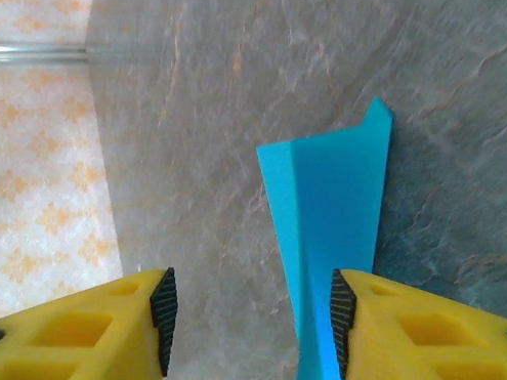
The fingertips would come level with the blue paper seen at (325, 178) after a forward move of 0.080 metres.
Seen from the wrist camera, the blue paper is offset from the fingertips by 0.031 metres right.
